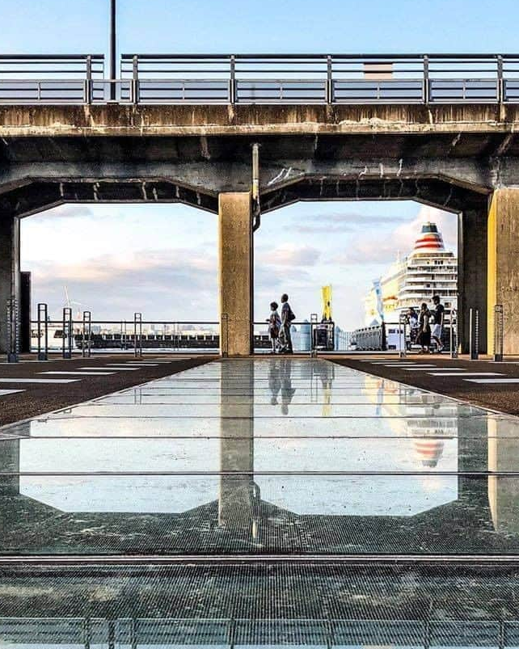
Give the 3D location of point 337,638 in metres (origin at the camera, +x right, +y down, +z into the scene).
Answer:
(0.16, 0.65, 1.88)

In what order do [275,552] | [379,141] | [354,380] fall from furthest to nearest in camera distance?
[379,141]
[354,380]
[275,552]

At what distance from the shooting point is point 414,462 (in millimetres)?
4642

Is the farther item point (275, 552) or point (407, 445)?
point (407, 445)

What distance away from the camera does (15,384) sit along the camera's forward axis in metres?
12.0

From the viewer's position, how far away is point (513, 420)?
22.6ft

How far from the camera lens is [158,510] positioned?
3.34 meters

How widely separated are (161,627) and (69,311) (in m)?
24.8

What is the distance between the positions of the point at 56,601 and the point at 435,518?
1483 millimetres

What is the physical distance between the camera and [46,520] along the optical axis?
3.15 meters

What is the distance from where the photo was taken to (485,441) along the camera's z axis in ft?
18.2

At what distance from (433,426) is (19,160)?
80.5 feet

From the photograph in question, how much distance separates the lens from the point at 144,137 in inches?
1064

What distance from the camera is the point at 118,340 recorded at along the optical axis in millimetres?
49504

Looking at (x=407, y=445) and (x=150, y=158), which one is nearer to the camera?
(x=407, y=445)

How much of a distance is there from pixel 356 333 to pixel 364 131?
94.0ft

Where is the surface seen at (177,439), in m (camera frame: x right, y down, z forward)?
(-0.50, 0.70, 5.68)

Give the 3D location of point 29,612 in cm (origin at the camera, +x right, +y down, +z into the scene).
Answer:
(-52, 65, 207)

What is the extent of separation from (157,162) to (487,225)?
11.0 m

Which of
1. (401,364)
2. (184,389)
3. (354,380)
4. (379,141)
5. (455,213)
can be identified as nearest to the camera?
(184,389)

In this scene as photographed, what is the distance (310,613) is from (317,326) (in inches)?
1582

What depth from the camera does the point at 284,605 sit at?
2116 millimetres

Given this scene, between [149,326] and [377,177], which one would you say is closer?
[377,177]
